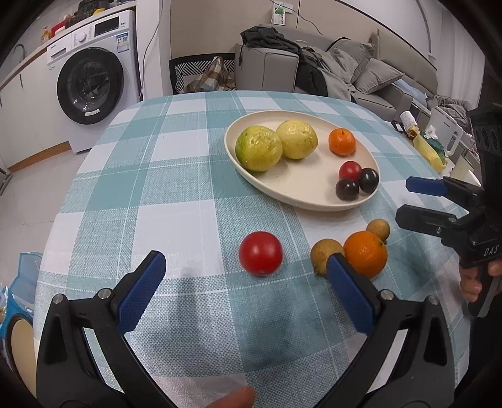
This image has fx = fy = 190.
Depth check: which is nearer the camera, the small dark purple round fruit at pixel (347,189) or the wide cream round plate? -> the small dark purple round fruit
What's the large green-yellow bumpy fruit at pixel (259,147)'s width in inches? -> around 1.8 in
Compute the depth of the large green-yellow bumpy fruit at pixel (259,147) in camera coordinates. I need it in inches. -> around 6.8 in
